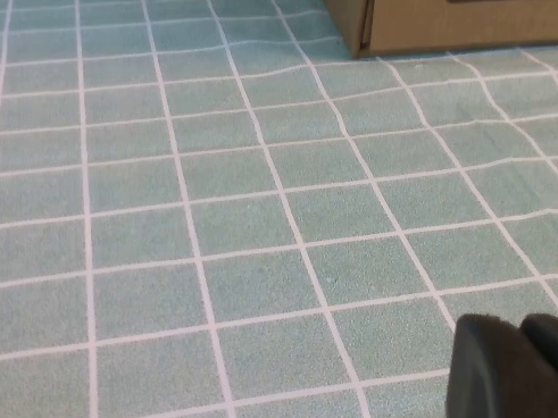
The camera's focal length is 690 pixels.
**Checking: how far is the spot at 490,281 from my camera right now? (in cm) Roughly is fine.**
~29 centimeters

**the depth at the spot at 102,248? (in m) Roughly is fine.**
~0.30 meters

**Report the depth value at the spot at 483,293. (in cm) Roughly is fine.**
~28 centimeters

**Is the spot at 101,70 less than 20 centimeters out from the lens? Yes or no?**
No

